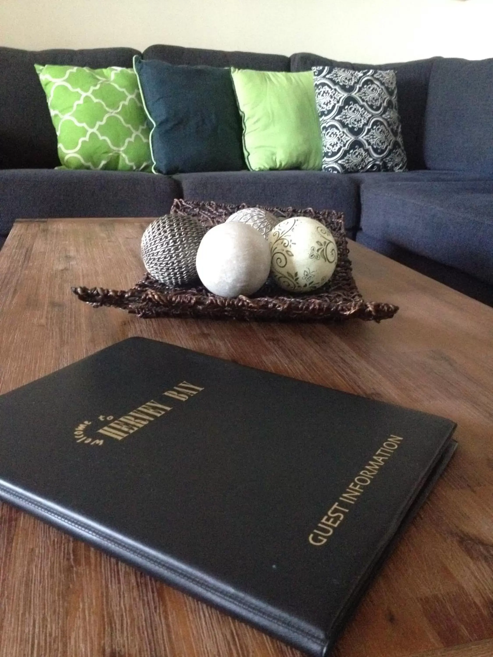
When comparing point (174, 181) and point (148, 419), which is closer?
point (148, 419)

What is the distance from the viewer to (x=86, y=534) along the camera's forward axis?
326mm

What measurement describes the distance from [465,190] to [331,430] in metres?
1.71

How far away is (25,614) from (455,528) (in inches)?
10.5

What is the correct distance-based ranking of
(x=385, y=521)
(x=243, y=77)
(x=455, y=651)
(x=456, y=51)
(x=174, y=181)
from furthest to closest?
(x=456, y=51) > (x=243, y=77) > (x=174, y=181) > (x=385, y=521) > (x=455, y=651)

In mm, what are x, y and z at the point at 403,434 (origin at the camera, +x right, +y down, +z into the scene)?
(125, 84, 426)

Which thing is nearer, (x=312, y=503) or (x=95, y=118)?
(x=312, y=503)

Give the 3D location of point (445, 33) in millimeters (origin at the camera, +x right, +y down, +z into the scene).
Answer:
(1111, -1647, 2984)

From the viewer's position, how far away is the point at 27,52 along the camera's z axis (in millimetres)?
2268

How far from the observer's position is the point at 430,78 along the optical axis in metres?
2.62

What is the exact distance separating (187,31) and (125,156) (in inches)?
36.2

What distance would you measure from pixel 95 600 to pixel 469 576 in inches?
8.6

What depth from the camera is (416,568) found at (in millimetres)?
323

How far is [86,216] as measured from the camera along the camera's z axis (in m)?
1.83

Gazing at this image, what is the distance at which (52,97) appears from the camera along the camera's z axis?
7.07 feet

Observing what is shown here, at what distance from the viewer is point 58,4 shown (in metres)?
2.46

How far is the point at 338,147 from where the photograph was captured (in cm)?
228

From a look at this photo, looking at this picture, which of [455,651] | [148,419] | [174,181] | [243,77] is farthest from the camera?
[243,77]

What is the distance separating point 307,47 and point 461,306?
248 centimetres

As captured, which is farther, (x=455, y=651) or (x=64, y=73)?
(x=64, y=73)

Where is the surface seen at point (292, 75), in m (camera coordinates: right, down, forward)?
(0.21, -1.14, 2.40)

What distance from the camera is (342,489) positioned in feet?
1.17

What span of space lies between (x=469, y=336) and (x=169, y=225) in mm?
433
